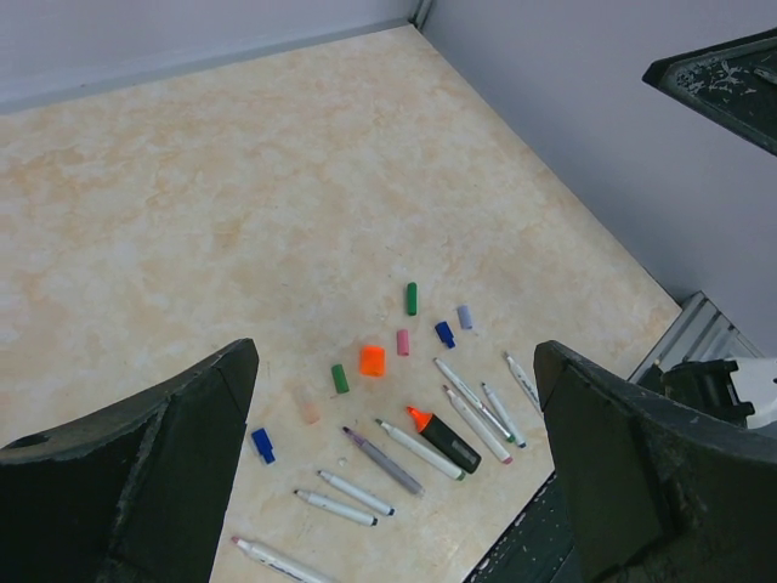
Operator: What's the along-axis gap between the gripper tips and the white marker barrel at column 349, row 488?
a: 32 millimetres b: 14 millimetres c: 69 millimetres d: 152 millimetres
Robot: c
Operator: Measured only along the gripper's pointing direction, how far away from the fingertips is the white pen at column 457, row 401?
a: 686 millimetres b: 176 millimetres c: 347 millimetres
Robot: b
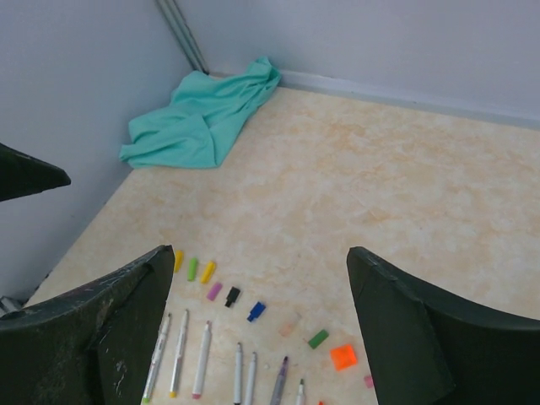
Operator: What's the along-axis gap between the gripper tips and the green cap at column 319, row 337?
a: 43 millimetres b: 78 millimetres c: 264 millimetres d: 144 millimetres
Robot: b
